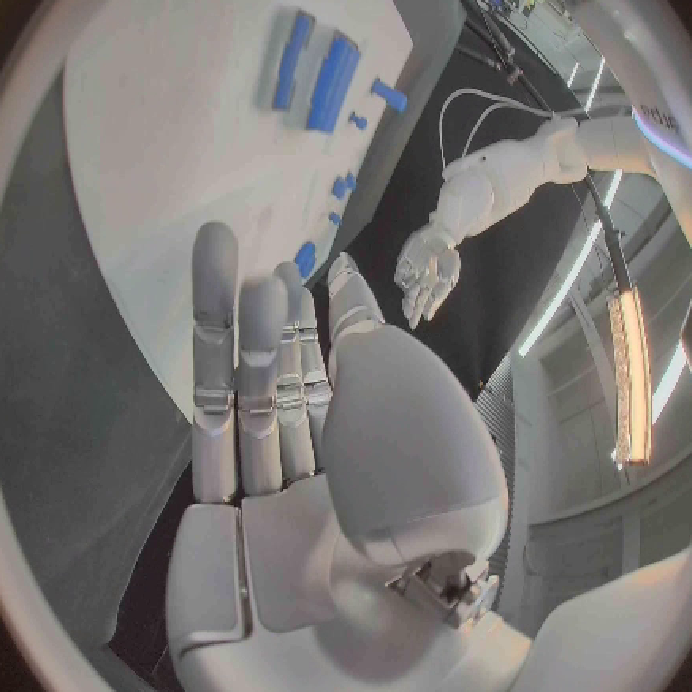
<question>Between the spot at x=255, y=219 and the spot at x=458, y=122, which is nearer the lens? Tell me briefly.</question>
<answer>the spot at x=255, y=219</answer>
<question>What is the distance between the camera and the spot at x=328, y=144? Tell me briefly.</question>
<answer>I'd say 0.196m.</answer>
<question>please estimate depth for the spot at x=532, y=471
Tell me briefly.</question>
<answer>About 1.404m.</answer>
